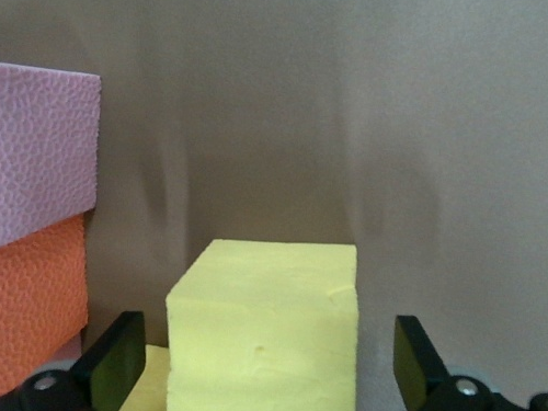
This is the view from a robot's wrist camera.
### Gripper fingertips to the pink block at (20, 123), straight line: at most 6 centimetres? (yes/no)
no

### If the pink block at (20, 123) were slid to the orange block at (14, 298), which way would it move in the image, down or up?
down

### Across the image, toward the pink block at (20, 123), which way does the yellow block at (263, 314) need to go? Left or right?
left

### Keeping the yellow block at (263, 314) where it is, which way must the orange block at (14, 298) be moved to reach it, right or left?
right

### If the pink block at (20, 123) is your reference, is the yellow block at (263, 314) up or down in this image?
down

